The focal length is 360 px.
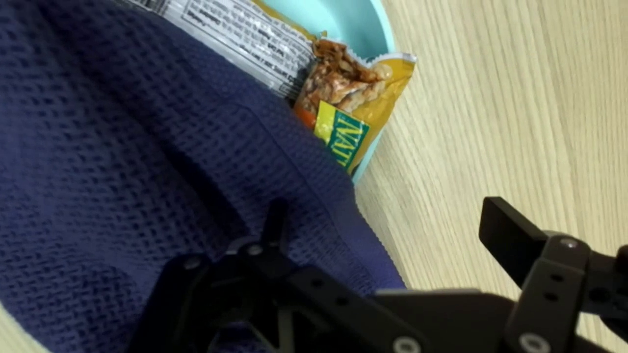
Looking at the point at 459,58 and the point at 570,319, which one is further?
the point at 459,58

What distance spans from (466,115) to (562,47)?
0.067m

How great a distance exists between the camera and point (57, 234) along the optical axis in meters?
0.142

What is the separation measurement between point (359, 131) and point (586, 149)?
0.172 m

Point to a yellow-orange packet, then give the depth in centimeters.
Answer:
[343, 98], 15.4 centimeters

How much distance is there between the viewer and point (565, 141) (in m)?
0.227

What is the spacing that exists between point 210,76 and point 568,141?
0.219 metres

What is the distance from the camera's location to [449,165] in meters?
0.221

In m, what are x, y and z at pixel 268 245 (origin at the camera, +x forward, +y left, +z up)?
(0.114, 0.016, -0.023)

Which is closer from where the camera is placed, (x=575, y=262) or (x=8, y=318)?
(x=575, y=262)

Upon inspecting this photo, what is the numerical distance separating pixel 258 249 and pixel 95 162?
0.199 feet

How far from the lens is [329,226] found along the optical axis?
0.165 metres

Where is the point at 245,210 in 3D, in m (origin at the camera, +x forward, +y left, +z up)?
(0.150, 0.030, -0.016)

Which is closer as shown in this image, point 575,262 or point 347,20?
point 575,262

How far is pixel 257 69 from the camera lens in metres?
0.160

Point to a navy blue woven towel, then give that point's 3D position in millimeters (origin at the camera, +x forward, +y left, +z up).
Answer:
(147, 171), at (124, 59, 0)

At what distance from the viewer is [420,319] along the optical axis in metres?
0.083

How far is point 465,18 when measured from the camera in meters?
0.198

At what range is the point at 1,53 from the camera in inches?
4.07
